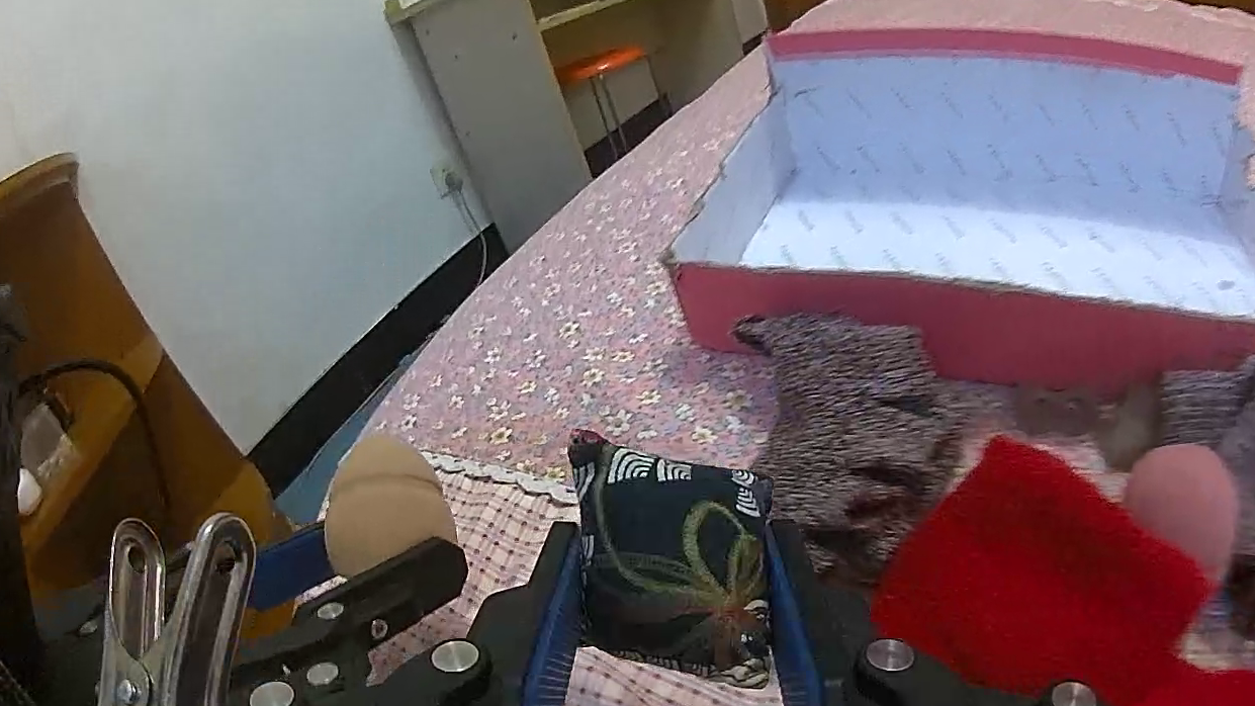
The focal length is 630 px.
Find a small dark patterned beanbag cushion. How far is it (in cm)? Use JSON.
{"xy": [674, 537], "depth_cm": 10.5}
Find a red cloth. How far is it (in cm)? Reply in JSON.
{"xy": [1027, 583], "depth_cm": 12.6}
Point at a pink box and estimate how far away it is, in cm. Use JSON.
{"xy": [1072, 212], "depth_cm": 26.7}
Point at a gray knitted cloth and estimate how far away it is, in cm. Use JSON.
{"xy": [865, 446], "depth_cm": 18.1}
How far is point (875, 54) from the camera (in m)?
0.291
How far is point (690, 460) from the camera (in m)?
0.224
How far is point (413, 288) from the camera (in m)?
1.444
